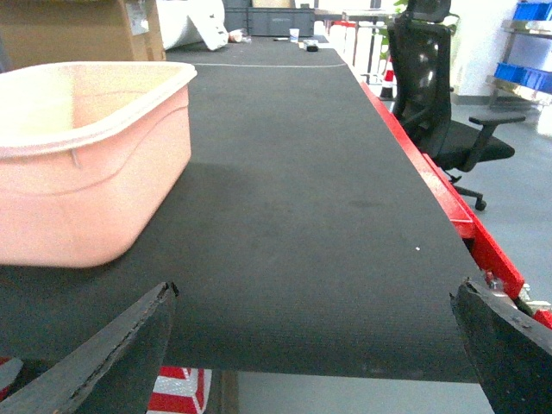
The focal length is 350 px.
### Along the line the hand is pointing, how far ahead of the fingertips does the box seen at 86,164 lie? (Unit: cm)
Approximately 17.4 centimeters

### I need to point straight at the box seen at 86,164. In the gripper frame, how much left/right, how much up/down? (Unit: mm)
164 millimeters to the left, 31 millimeters down

